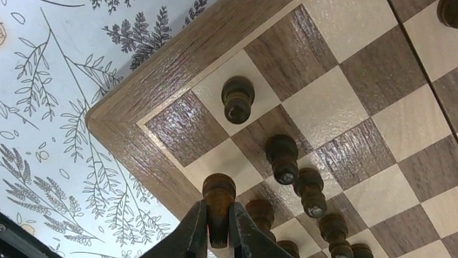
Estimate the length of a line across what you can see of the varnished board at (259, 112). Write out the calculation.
True size ~ 17.1 cm
Endpoints: (90, 112), (449, 112)
Apparent size = 449 - 90 = 359 px
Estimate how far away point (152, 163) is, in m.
0.180
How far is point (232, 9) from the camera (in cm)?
14.0
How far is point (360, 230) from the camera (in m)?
0.194
